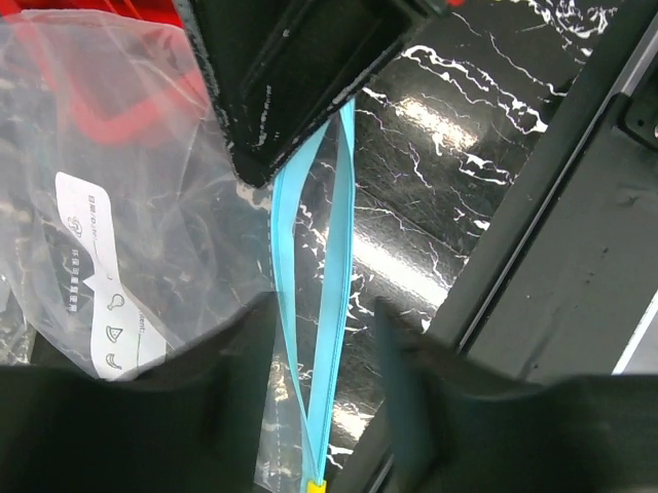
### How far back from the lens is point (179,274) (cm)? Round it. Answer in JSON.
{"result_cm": 31}

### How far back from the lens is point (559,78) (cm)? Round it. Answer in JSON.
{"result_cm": 36}

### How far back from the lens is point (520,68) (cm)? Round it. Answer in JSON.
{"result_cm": 36}

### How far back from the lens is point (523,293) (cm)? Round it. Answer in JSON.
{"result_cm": 35}

